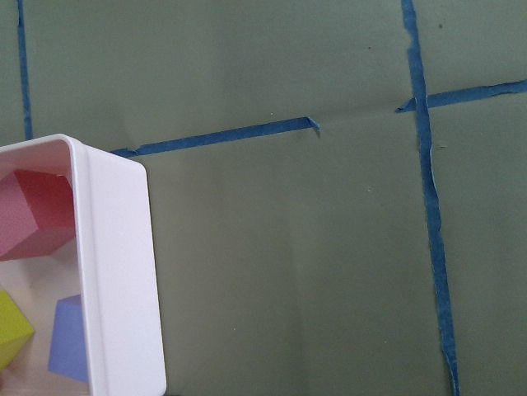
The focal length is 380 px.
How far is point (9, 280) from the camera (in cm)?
42.0
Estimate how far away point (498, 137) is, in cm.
28.7
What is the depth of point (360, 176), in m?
0.315
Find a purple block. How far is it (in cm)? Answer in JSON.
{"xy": [68, 346], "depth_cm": 31.7}
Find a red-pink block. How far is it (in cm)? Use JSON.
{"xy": [37, 222], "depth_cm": 33.0}
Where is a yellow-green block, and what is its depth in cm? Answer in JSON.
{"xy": [17, 330], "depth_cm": 39.4}
